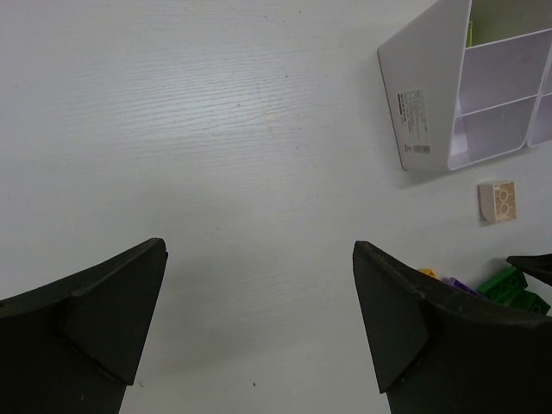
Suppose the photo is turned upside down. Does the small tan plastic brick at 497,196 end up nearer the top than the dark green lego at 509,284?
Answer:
no
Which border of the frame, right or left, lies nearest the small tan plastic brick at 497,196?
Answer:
right
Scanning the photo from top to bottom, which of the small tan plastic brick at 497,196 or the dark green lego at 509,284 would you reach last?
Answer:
the dark green lego
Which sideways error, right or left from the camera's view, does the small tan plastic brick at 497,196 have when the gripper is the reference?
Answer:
right
